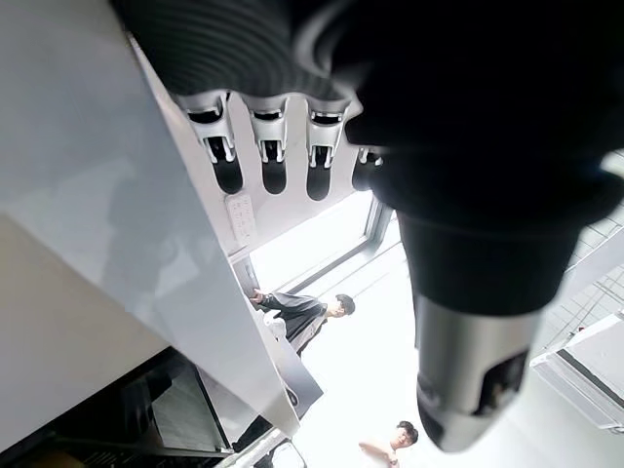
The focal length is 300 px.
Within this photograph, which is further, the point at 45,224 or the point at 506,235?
the point at 45,224

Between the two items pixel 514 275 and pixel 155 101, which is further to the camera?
pixel 155 101

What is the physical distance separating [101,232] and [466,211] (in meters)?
0.133

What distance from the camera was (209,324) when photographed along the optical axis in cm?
22.5

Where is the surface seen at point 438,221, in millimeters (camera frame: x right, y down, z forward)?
(25, -6, 64)

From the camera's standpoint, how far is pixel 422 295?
79 millimetres

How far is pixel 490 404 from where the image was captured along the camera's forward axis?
9.3 cm

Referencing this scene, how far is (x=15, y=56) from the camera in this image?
76 mm

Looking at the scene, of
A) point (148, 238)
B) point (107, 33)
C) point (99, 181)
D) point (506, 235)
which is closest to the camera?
point (506, 235)

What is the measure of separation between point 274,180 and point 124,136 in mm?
71

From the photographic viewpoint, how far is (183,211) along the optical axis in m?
0.139

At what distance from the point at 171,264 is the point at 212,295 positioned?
48 mm

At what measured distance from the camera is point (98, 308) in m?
0.180

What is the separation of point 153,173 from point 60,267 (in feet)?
0.245

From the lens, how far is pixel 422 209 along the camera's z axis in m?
0.065

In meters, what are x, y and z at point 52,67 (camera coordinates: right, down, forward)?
(-0.071, -0.049, 0.081)

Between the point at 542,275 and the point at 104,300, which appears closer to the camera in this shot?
the point at 542,275

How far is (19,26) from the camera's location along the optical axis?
7.2 centimetres

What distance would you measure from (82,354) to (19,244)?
107 millimetres

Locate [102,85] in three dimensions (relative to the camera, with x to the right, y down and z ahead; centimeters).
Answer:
(-6.3, -4.9, 9.0)

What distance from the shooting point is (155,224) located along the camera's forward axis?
136 mm

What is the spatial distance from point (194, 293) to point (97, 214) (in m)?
0.083

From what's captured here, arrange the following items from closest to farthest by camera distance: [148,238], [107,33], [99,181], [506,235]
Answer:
[506,235], [107,33], [99,181], [148,238]
